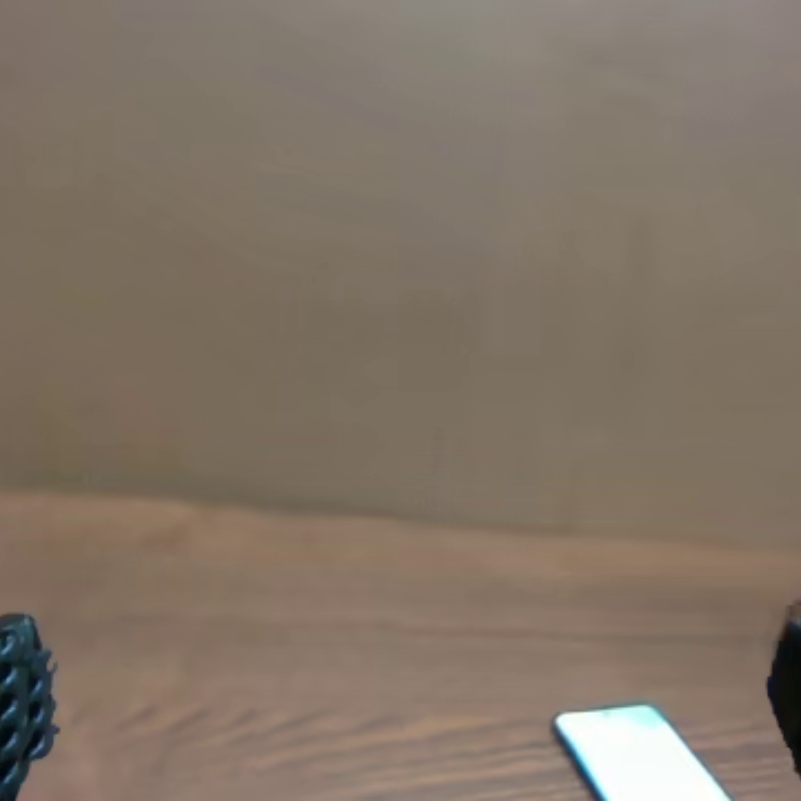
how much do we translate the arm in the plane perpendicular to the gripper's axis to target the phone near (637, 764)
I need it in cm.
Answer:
Go 13.8 centimetres to the right and 29.8 centimetres down.
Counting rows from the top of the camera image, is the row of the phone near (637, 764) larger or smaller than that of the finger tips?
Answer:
The row number is larger for the phone near (637, 764).
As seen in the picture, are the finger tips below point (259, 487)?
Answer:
Yes.
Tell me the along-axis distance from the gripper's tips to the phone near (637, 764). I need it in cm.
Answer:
The phone near (637, 764): 21.0 centimetres.
